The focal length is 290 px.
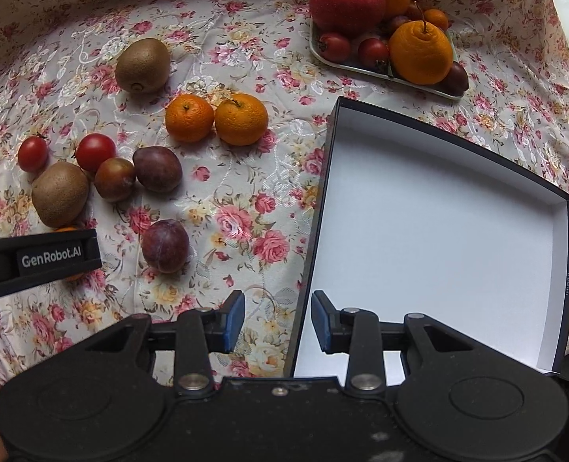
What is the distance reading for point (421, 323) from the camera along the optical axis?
82 millimetres

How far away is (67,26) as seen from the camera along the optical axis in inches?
9.84

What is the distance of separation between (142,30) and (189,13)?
0.059m

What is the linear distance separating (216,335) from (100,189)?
181 mm

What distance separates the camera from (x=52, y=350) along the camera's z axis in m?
0.197

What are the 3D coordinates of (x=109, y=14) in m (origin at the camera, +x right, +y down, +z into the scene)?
(-0.232, -0.285, 0.258)

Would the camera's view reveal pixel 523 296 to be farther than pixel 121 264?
Yes

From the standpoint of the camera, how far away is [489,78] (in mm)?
302

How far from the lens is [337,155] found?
0.817ft

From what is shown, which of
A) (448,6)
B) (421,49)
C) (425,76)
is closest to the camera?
(421,49)

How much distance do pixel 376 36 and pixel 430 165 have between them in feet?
0.573

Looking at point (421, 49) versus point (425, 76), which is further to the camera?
point (425, 76)

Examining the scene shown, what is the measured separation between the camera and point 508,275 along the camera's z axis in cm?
25.2

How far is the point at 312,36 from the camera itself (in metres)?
0.264

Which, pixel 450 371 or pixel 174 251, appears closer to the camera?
pixel 450 371

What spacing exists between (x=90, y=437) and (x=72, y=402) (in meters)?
0.011

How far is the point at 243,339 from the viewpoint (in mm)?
220

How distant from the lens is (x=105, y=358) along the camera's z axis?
58mm

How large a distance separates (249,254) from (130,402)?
185 millimetres

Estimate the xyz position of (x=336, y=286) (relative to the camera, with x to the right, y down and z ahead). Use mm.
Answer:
(42, 45, 233)

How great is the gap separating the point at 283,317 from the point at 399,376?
0.115 meters

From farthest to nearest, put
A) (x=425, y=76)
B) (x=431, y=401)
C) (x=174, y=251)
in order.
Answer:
(x=425, y=76) > (x=174, y=251) > (x=431, y=401)

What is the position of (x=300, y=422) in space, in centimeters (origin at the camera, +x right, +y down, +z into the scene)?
(0.3, 3.5, 4.6)
